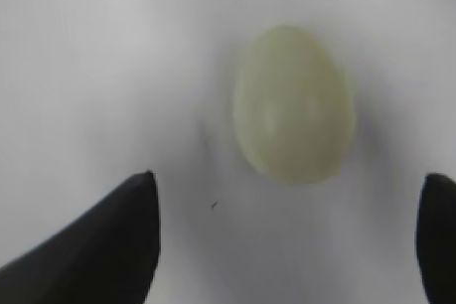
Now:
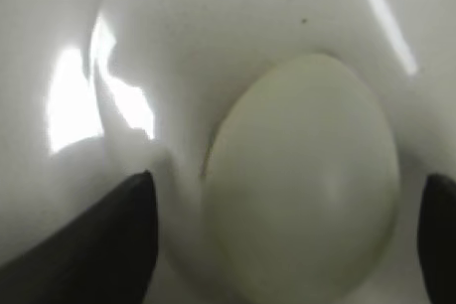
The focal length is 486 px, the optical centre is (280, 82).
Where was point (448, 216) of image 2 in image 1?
on the gripper
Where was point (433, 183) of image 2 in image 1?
on the gripper
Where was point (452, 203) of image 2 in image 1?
on the gripper
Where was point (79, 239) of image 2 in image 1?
on the gripper
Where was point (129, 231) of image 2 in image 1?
on the gripper
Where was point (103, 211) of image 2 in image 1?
on the gripper
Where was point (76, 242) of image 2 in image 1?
on the gripper
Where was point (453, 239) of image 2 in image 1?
on the gripper
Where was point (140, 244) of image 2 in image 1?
on the gripper
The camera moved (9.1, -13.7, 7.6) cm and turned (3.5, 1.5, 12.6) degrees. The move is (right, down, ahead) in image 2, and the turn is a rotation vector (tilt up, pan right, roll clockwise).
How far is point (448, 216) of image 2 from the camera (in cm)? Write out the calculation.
Same point in image 1: it moves with the camera, so can't triangulate
Depth by eye ~ 10.2 cm
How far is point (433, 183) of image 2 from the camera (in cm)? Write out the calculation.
Same point in image 1: it moves with the camera, so can't triangulate
Depth by eye ~ 11.1 cm
